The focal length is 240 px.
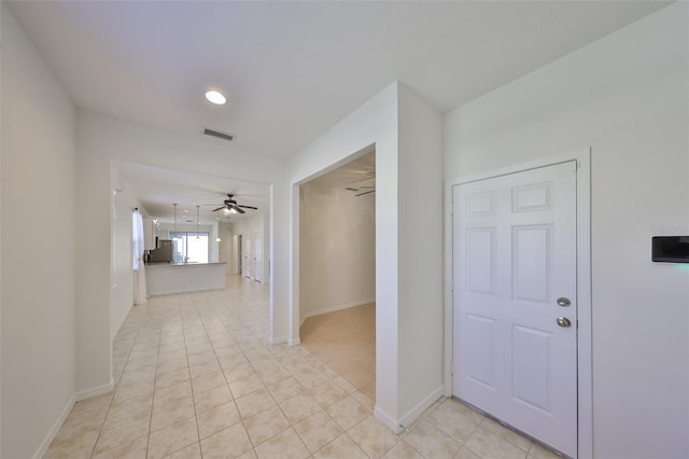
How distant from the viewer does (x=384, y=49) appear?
5.15 feet

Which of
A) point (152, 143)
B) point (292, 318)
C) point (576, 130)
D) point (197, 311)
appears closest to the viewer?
point (576, 130)

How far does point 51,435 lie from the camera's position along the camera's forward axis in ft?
5.64

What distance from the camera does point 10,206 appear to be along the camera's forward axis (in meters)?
1.34

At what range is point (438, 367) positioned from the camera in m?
2.23

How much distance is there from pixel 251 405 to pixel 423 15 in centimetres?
315

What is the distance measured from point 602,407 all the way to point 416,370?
3.70 ft

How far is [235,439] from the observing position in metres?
1.75

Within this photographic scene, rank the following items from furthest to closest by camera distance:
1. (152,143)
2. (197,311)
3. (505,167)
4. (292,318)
(197,311) > (292,318) > (152,143) > (505,167)

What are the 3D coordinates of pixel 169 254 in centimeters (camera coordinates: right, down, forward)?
(-591, 85, 802)

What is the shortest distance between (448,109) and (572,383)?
7.65 ft

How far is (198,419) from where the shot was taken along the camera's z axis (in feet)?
6.37

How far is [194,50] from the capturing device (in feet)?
5.11

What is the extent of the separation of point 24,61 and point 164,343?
343 cm

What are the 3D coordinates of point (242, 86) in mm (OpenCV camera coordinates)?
(-830, -1164, 1936)

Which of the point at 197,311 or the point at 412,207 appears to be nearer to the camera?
the point at 412,207

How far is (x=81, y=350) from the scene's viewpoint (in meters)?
2.20

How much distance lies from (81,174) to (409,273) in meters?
3.13

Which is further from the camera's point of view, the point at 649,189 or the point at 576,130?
the point at 576,130

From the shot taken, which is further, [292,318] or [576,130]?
[292,318]

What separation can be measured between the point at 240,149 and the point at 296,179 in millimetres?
826

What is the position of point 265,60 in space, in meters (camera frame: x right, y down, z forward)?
(-0.56, -1.18, 1.66)

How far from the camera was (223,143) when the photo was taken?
3.02 meters
